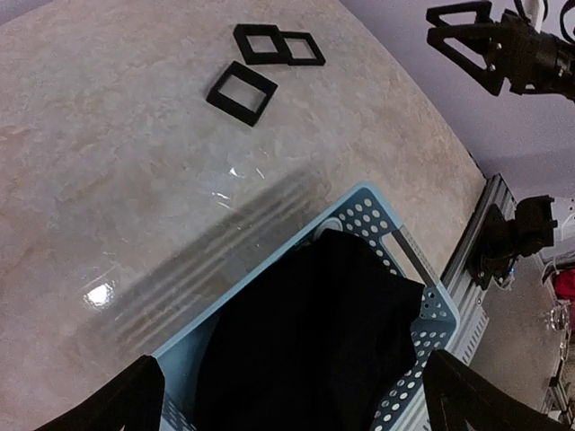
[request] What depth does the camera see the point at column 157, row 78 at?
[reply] 13.6 inches
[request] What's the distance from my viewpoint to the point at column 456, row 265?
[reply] 18.2 inches
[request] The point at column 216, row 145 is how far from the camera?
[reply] 13.8 inches
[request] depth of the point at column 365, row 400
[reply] 8.8 inches
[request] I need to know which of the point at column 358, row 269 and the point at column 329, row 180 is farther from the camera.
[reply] The point at column 329, row 180
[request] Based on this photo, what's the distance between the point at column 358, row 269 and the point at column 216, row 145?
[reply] 8.3 inches
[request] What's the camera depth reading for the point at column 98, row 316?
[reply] 9.7 inches
